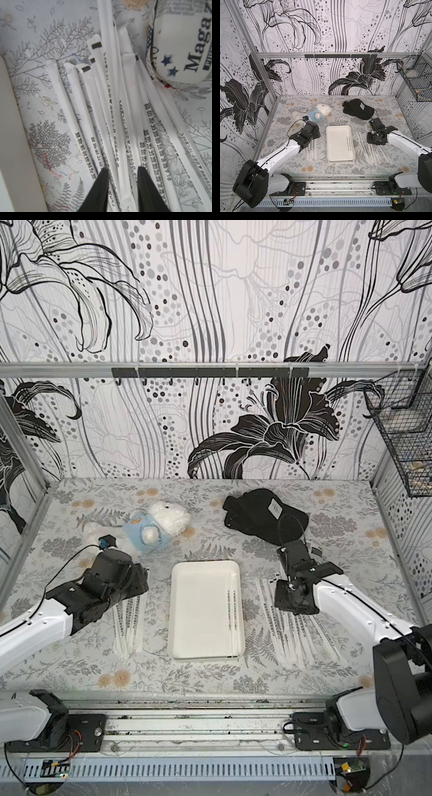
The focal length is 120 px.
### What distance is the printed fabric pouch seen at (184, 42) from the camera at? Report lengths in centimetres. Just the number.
9.2

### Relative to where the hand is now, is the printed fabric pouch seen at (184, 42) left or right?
right

